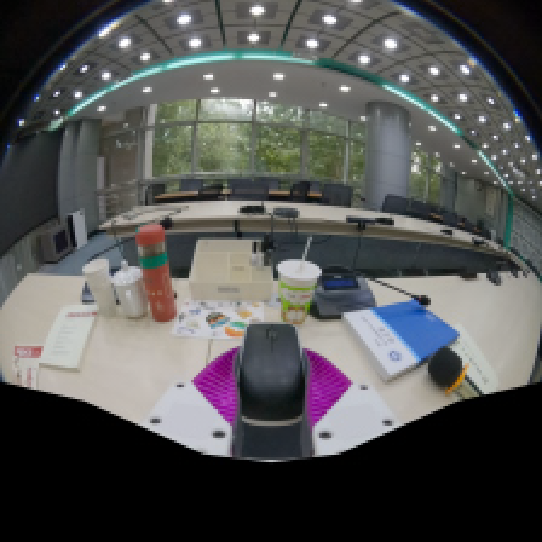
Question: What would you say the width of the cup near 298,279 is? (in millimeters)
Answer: 69mm

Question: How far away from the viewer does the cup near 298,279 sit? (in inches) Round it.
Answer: 16in

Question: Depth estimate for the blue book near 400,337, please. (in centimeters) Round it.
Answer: 39cm

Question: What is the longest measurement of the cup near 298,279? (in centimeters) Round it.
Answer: 14cm

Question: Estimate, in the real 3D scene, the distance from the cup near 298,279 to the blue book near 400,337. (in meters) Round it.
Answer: 0.27m

